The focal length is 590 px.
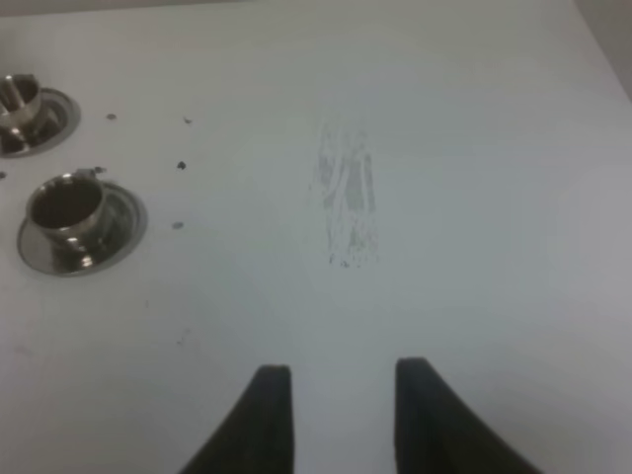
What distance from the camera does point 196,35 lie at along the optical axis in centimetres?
66.7

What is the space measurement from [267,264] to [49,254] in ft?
0.55

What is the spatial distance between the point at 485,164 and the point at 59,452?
1.285ft

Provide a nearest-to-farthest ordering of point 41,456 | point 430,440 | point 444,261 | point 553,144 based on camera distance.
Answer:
point 430,440 → point 41,456 → point 444,261 → point 553,144

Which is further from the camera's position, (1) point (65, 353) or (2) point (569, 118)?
(2) point (569, 118)

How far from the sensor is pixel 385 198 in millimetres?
497

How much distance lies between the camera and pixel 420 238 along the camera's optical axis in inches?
18.47

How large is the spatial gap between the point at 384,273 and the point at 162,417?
187mm

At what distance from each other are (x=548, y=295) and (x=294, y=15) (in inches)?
17.06

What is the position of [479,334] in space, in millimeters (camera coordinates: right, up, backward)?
(114, -64, -413)

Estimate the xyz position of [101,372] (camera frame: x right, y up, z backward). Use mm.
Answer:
(-145, -90, -409)

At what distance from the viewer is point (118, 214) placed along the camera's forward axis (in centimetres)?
48.4

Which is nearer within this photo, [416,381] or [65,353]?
[416,381]

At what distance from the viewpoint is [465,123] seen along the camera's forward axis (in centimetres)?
55.1

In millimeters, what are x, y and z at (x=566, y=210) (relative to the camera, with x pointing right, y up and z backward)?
(202, 24, -479)

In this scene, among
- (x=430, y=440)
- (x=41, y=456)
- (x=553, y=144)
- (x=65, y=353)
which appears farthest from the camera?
(x=553, y=144)

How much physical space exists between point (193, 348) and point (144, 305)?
5.5cm

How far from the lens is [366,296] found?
1.433 feet

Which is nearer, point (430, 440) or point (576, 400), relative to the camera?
point (430, 440)

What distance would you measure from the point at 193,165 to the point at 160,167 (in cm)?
2.9

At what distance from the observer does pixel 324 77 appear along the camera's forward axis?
0.61 meters

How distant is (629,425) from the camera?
368 millimetres

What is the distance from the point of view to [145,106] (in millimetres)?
590
